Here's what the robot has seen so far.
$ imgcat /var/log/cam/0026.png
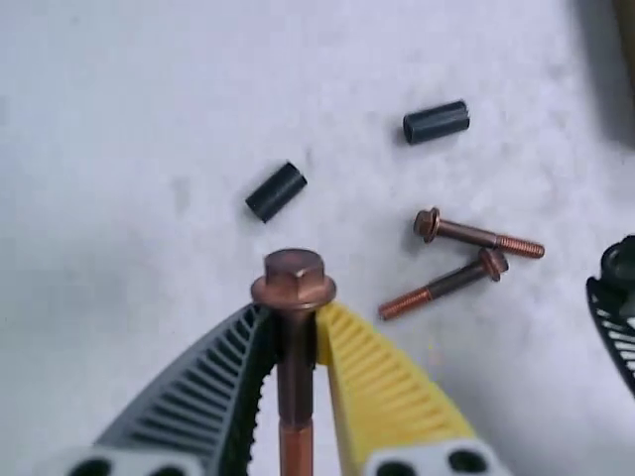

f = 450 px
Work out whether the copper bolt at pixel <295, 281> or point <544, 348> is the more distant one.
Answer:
I think point <544, 348>.
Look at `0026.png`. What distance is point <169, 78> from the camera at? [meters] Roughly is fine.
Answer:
Estimated at 0.27 metres.
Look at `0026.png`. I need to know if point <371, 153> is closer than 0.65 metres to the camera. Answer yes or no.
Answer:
yes
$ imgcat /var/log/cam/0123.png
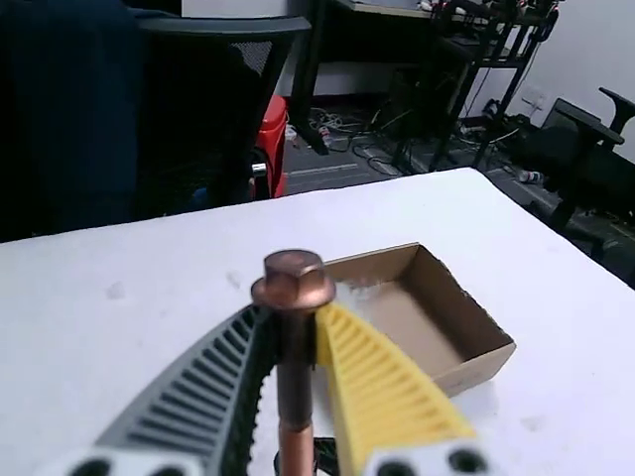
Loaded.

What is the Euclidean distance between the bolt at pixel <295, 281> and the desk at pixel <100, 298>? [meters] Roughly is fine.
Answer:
I'd say 0.36 metres.
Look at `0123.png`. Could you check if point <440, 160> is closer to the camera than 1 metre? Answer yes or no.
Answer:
no
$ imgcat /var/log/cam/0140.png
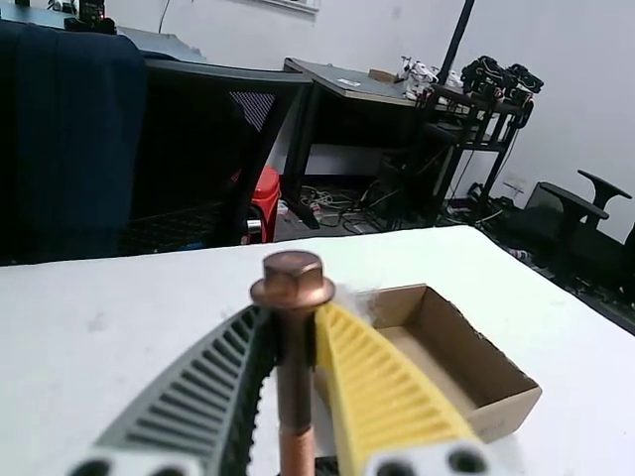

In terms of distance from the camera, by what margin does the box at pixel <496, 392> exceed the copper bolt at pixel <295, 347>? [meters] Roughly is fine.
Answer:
The gap is 0.27 metres.
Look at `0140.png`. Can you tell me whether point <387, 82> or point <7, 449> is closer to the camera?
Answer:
Point <7, 449> is closest.
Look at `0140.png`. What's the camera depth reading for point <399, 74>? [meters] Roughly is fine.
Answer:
Point <399, 74> sits about 2.38 metres away.
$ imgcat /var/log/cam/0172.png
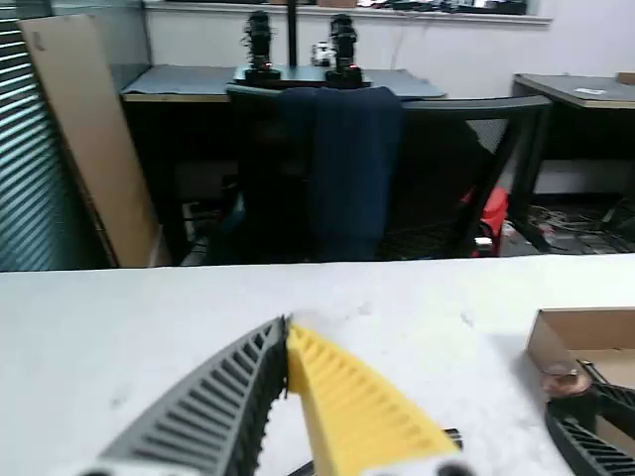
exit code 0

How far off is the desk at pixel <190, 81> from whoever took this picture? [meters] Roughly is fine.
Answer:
1.49 metres, roughly.
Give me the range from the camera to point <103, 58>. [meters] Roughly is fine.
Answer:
The camera is 1.16 metres from point <103, 58>.
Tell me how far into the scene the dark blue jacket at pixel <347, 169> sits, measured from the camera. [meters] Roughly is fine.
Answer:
It's 0.62 metres away.
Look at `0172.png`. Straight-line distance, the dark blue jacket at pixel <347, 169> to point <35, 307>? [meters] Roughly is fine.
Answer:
Somewhere around 0.40 metres.
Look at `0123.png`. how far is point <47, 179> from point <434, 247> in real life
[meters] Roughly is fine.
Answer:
Around 0.47 metres.
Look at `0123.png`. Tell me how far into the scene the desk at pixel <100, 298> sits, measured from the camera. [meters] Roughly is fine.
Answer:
Close to 0.42 metres.
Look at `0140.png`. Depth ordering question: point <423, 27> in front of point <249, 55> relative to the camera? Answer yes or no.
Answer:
no
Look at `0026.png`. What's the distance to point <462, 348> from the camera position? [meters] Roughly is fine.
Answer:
About 0.25 metres.
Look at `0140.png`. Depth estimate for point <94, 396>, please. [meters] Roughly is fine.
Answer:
Around 0.32 metres.
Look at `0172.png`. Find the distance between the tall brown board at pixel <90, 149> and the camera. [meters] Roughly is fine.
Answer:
Somewhere near 1.05 metres.
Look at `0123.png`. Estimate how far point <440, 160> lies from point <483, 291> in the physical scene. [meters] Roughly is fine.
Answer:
Just about 1.78 metres.
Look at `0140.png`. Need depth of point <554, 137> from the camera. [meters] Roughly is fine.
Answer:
2.37 metres or so.
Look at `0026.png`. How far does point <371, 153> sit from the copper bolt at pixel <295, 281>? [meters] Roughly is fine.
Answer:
Somewhere around 0.17 metres.
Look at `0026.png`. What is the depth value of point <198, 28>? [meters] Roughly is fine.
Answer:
Maybe 0.27 metres.
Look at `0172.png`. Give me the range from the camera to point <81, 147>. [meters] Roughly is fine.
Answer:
The depth is 1.00 metres.
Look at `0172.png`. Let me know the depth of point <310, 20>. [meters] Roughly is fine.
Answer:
Around 1.70 metres.
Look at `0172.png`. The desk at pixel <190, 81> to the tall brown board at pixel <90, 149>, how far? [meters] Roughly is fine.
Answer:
~0.56 metres
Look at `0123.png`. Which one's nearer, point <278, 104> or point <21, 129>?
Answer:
The closer one is point <21, 129>.
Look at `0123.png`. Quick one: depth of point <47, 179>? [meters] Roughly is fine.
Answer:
About 0.52 metres.
